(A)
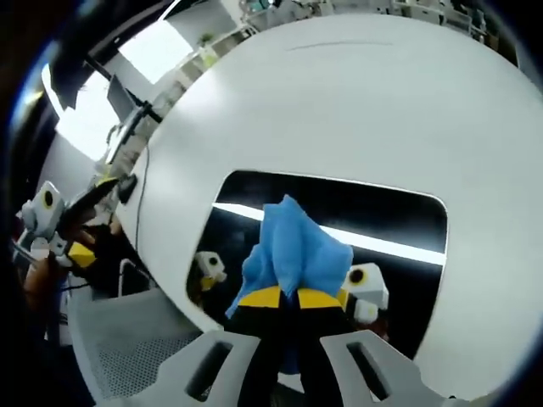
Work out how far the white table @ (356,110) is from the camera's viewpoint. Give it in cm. About 17.6 centimetres
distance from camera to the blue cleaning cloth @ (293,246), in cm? About 11.7 centimetres
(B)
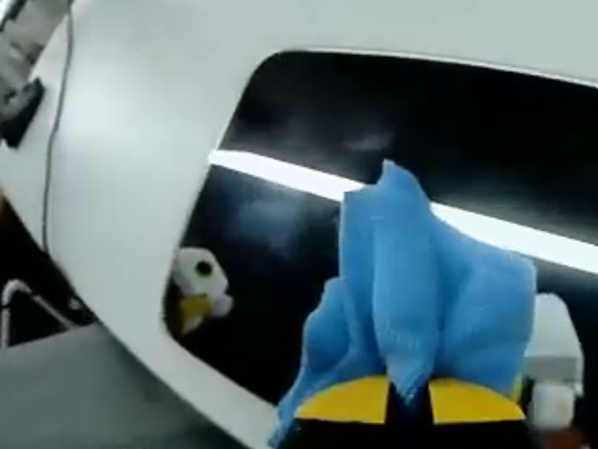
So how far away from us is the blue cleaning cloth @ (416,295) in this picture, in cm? About 10.8 centimetres
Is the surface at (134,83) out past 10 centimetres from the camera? Yes
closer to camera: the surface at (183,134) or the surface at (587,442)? The surface at (587,442)
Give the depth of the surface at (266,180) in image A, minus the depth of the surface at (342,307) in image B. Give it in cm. 5.7 centimetres
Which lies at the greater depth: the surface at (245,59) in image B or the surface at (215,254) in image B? The surface at (245,59) in image B
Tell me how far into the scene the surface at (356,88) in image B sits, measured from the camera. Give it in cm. About 16.9 centimetres
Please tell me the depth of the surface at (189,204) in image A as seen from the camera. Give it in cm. About 22.6 centimetres
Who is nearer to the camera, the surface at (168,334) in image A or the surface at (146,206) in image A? The surface at (168,334) in image A
